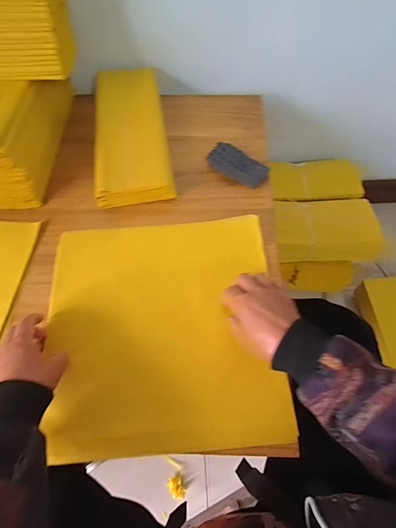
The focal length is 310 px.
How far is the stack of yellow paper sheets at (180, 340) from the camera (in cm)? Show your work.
Edges: (42, 421), (296, 421)
Physical size ≈ 35.2 cm
Size in the image = 296 - 42 = 254 px
Distance from the camera = focal length · physical size / size in the image = 310 · 35.2 / 254 = 43.0 cm
